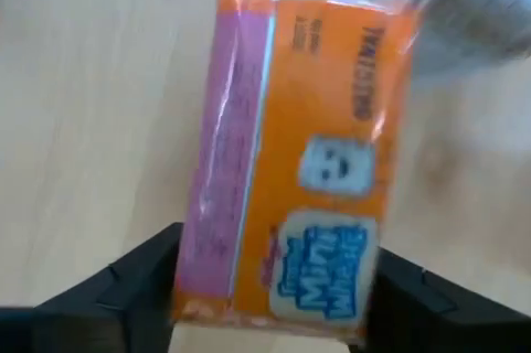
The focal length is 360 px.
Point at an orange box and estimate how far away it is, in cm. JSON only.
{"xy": [293, 163], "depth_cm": 6.6}
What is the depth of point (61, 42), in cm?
18.3
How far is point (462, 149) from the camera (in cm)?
19.5
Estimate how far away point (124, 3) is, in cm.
18.2
